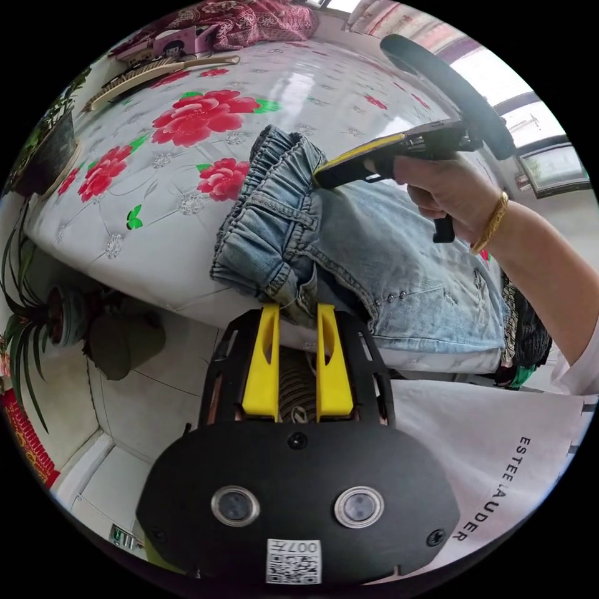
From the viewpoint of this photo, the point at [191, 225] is sixteen centimetres away.
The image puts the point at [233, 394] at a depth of six centimetres.
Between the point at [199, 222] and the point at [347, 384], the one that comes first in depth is the point at [347, 384].
